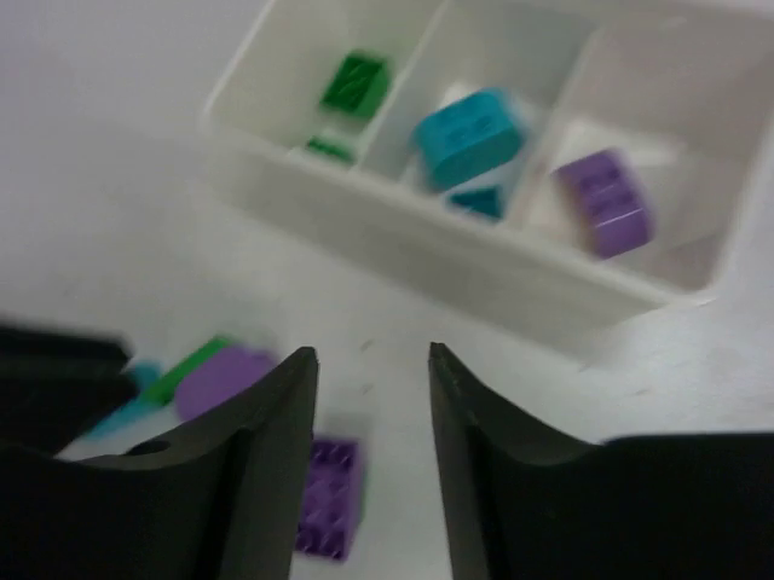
To bring the small purple brick near (606, 190) to the horizontal middle of the image, push it to the left.
For the green brick near (358, 87) to get to the small purple brick near (606, 190), it must be dragged across the image to the right.
Toward the small purple brick near (606, 190), the green brick near (358, 87) must move in the image in this vertical direction: down.
